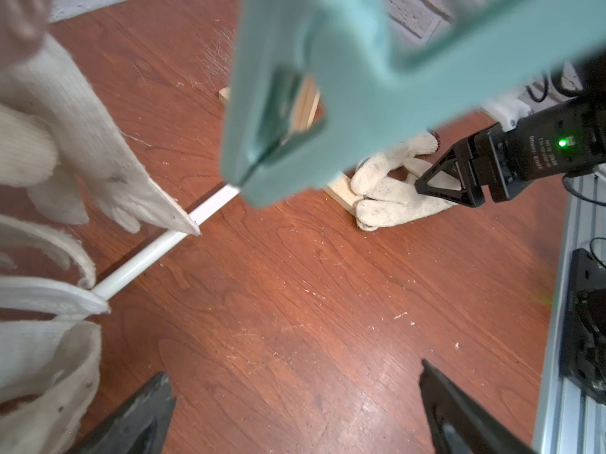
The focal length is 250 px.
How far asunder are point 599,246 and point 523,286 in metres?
0.187

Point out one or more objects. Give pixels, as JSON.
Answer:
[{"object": "teal clip", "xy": [315, 118]}]

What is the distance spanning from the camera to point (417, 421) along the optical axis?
0.238 metres

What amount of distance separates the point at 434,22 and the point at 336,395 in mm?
612

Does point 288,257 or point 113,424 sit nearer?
point 113,424

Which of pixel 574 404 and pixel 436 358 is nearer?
pixel 436 358

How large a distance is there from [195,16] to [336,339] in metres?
0.467

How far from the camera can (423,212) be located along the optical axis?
0.334 meters

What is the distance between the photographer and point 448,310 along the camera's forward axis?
29.6 centimetres

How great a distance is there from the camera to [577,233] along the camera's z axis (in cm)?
41.6

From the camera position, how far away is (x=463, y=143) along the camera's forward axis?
279mm

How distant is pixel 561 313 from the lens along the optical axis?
34.0 cm

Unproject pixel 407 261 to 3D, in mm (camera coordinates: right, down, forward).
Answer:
(125, 39, 308)

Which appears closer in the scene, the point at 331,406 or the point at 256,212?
the point at 331,406

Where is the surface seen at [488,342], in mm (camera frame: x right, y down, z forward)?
(213, 125, 293)

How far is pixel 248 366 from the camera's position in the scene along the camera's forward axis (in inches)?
8.67

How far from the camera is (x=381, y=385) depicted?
243 mm

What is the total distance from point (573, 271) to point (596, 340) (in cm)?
9.1
